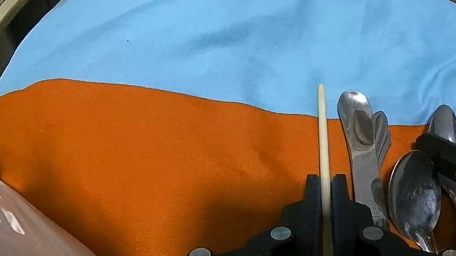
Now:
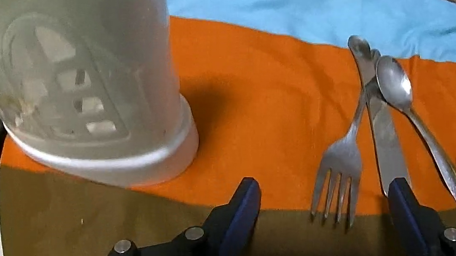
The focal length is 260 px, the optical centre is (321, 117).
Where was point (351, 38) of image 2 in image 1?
[343, 97]
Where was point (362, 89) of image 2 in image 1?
hidden
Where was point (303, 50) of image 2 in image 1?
[264, 131]
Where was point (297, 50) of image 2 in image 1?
[254, 132]
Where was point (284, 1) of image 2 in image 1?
[242, 31]
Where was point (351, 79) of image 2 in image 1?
hidden
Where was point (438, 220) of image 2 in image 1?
on the gripper
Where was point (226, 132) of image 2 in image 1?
out of view
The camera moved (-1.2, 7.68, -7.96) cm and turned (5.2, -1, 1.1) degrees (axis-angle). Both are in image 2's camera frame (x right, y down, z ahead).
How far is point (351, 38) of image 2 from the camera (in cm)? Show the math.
Match in image 1: (343, 97)
Lens distortion: small
Without the rotation = (343, 97) rotated by (-5.2, 1, -1.1) degrees = (347, 120)
Shift in y = 120 - 38 = 82 px
Pixels from centre = 120 - 117 = 3 px
Depth = (focal length * move down - pixels from centre * move ahead) / shift = (260 * 7.68 - 3 * (-7.96)) / 82 = (1996.8 - (-23.88)) / 82 = 2020.68 / 82 = 24.6 cm
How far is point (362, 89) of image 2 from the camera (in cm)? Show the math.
Match in image 1: hidden, so can't triangulate
Depth by eye ≈ 19.6 cm
